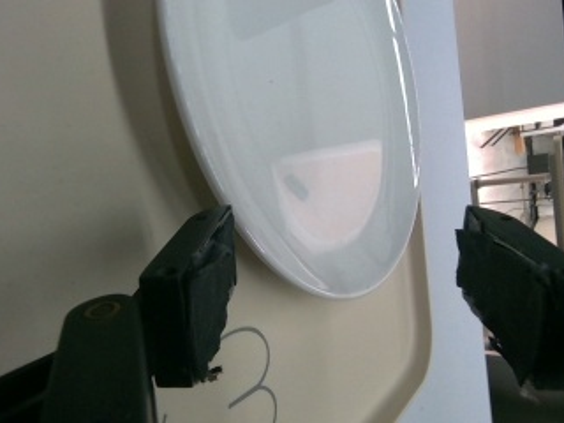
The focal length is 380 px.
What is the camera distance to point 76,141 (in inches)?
4.17

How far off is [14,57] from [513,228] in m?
0.12

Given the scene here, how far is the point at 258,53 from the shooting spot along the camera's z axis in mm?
161

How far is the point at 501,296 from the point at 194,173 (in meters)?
0.10

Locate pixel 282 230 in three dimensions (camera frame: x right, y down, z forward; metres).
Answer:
(0.001, 0.008, 0.168)

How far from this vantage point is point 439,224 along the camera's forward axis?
13.90 inches

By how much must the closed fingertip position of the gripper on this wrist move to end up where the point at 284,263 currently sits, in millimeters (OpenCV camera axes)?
(-17, 14, 41)

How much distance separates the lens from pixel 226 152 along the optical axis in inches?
5.73

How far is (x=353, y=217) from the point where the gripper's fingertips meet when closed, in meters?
0.10

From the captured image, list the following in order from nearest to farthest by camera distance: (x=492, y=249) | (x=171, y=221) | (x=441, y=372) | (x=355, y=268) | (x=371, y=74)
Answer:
(x=492, y=249) → (x=171, y=221) → (x=355, y=268) → (x=371, y=74) → (x=441, y=372)

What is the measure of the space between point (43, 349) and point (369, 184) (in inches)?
7.13

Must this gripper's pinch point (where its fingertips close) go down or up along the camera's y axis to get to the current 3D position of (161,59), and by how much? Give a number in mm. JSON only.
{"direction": "up", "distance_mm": 55}

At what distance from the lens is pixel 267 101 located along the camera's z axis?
165mm

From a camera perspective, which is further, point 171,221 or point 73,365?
point 171,221

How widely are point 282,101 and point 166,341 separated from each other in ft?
0.42

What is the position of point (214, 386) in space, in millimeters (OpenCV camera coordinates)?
(-23, 62, 137)

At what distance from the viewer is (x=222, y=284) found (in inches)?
3.35

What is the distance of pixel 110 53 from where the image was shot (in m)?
0.11

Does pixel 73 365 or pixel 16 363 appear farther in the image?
pixel 16 363

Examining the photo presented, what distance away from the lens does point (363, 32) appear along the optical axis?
23.6 centimetres

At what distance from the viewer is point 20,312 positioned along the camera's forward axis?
0.09m

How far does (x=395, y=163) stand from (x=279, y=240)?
0.13m

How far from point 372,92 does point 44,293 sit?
8.26 inches

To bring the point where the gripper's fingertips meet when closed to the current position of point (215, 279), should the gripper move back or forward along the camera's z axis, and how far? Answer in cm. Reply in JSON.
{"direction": "back", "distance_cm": 3.0}

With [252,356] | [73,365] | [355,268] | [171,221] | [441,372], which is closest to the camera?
[73,365]

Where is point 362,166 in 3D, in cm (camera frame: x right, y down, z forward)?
(4.9, -2.7, 22.7)

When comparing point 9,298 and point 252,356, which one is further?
point 252,356
